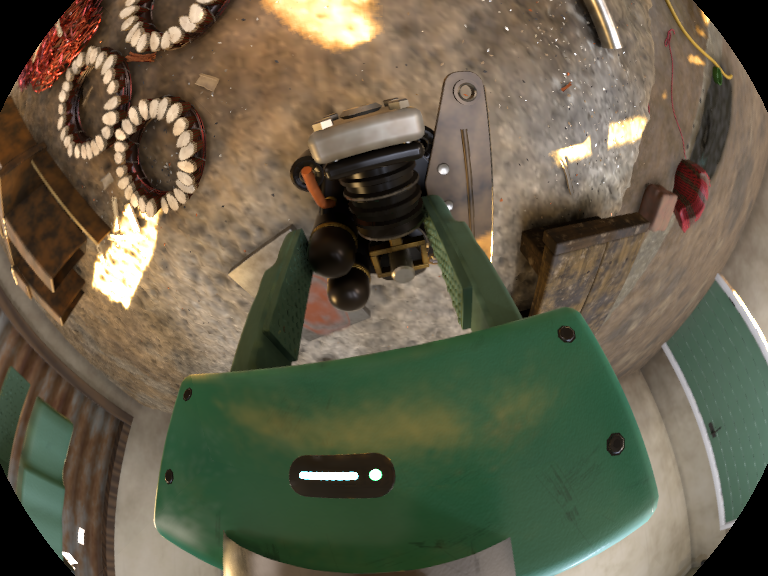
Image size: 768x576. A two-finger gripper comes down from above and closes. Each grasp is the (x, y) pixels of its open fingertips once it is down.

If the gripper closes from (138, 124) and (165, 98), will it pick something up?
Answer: No

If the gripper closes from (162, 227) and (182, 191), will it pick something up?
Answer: No

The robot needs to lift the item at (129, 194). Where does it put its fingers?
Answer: [[146, 92], [156, 131]]

